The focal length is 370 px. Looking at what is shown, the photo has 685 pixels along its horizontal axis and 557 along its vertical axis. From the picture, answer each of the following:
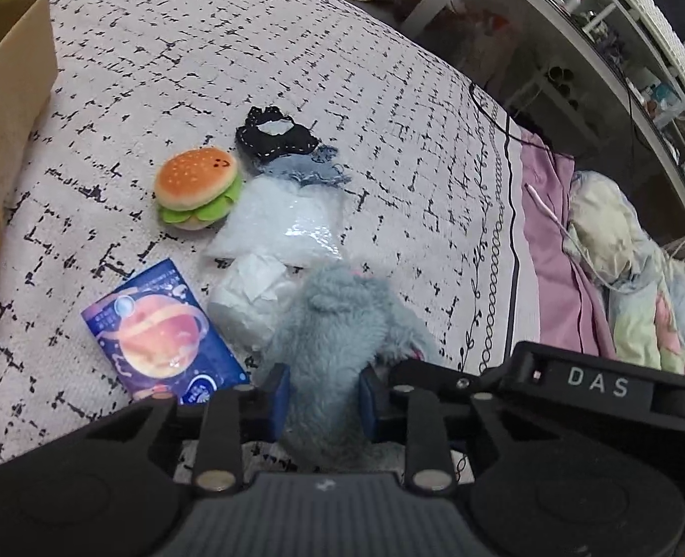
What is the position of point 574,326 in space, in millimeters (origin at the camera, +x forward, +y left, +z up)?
(370, -273, -55)

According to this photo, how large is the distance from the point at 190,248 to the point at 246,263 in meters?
0.043

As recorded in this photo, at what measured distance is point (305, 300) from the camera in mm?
163

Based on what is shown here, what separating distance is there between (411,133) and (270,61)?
0.160 meters

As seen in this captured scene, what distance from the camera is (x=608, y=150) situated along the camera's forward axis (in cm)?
83.0

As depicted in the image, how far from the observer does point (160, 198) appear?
0.591 ft

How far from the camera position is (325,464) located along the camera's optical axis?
0.137 metres

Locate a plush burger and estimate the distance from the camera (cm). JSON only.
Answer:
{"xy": [197, 188], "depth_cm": 18.1}

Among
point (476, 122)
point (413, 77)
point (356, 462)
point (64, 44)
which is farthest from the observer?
point (476, 122)

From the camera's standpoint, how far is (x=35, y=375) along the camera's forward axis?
131 mm

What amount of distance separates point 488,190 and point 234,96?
0.943ft

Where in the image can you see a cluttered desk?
(603,17)

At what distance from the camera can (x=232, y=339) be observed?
6.66 inches

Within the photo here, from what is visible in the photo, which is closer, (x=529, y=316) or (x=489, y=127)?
(x=529, y=316)

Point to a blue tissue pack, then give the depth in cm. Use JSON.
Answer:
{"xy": [162, 333], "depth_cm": 14.8}

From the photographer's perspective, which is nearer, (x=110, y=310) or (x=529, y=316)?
(x=110, y=310)

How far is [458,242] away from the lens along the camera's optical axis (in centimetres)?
30.3

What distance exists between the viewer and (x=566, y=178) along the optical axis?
0.523m

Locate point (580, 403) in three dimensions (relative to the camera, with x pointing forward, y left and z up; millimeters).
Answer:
(83, -67, -34)

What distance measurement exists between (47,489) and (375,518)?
5.9 centimetres

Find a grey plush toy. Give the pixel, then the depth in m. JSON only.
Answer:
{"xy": [329, 330], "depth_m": 0.150}
